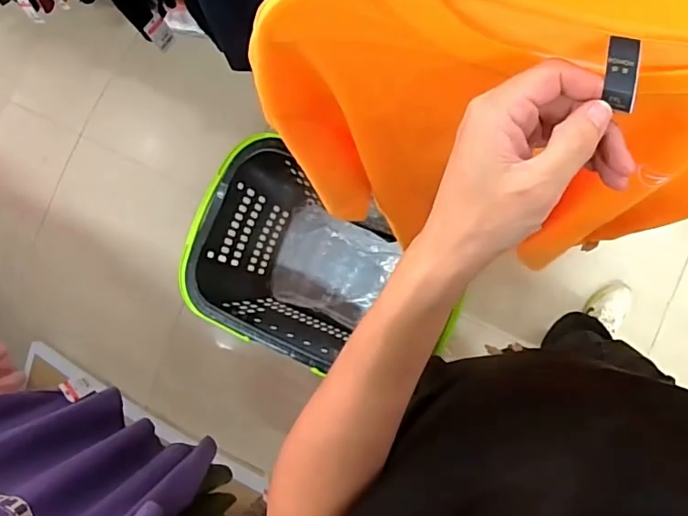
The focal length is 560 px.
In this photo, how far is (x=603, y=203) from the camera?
541mm

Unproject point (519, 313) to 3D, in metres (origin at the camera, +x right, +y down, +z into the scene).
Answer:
(0.477, 0.149, 1.471)

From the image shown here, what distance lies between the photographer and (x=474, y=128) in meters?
0.255

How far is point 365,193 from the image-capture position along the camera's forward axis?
0.563m

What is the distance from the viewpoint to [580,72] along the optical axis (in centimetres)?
24.3

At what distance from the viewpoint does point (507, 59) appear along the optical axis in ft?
0.931

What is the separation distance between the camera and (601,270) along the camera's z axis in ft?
4.752

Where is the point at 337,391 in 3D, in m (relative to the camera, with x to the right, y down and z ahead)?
(-0.005, 0.079, 0.333)

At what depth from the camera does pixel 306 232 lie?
1.505 metres

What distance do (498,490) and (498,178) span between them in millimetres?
178

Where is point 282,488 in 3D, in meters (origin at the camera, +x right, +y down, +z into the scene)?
(-0.048, 0.154, 0.364)

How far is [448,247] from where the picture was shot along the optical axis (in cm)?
27.6

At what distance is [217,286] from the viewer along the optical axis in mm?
1186
